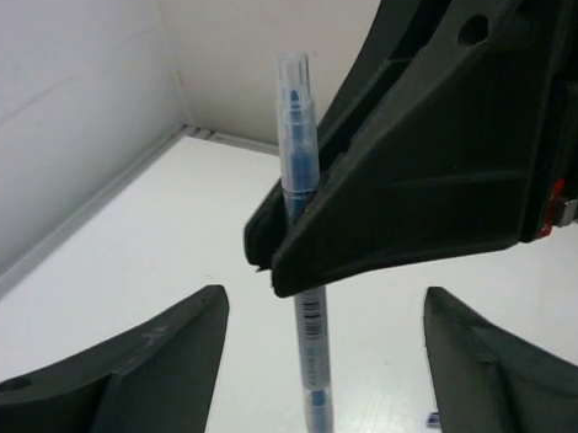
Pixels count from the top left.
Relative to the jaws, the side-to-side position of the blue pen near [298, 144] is 0.5 cm left.
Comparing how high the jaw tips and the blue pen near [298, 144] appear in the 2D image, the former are lower.
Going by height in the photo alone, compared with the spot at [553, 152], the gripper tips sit lower.
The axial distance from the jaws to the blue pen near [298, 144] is 1.3 cm.
